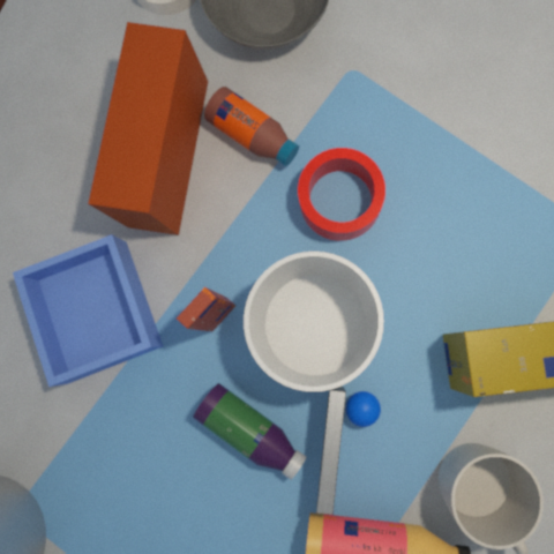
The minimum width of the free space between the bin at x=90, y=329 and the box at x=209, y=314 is 54 millimeters.
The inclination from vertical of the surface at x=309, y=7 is 52 deg.
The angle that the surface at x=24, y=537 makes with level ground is 81 deg.
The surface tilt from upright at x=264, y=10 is 90 deg.
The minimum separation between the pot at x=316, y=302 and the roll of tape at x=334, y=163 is 38 millimeters.
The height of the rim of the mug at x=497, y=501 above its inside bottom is 78 millimeters.
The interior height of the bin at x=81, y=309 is 37 millimeters.
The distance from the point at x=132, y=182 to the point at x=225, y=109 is 151 millimeters.
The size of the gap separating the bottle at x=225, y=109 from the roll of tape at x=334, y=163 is 26 millimeters.
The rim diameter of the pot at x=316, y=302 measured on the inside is 130 millimeters.
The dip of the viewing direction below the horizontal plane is 81 deg.
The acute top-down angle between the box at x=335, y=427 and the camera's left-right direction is 83 deg.
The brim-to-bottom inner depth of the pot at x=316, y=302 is 101 millimeters.
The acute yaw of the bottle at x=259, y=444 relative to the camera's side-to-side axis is 36 deg.
